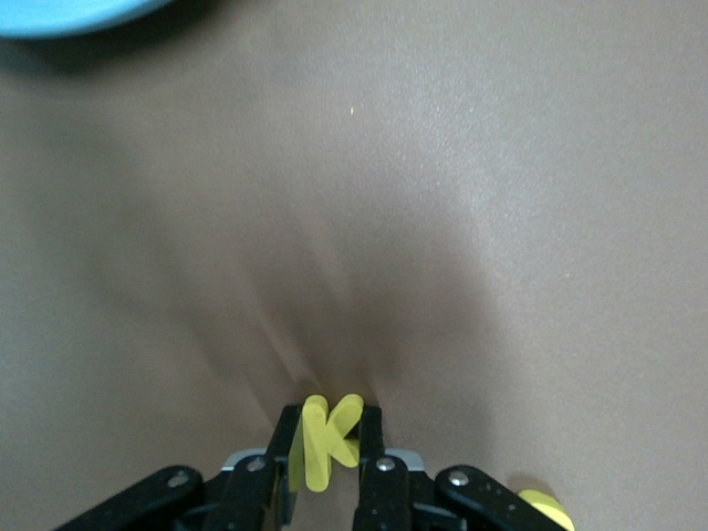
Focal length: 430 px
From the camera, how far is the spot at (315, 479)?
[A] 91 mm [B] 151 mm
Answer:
B
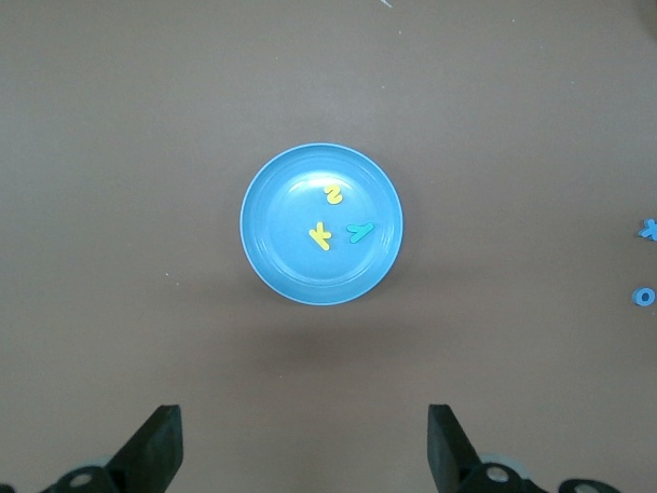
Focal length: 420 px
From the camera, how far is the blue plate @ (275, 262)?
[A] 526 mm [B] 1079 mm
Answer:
A
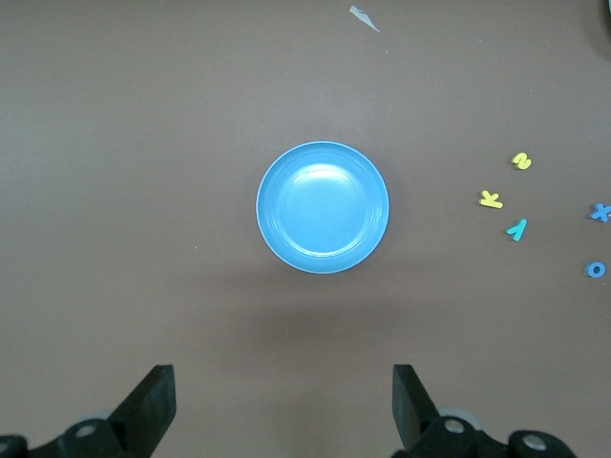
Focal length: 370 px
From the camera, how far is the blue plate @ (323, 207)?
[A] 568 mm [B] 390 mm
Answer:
A
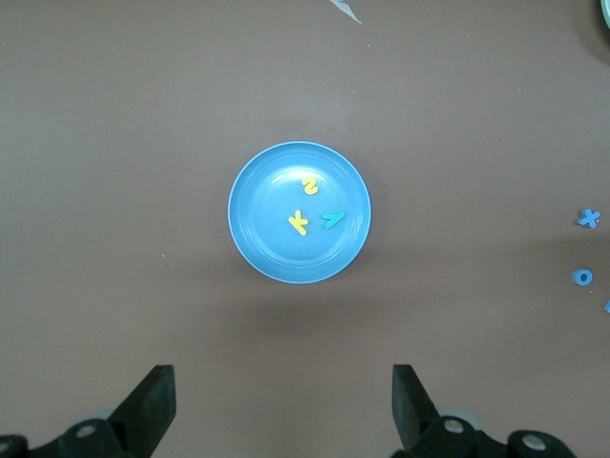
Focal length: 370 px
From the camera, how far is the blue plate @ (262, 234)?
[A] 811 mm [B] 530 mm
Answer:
B
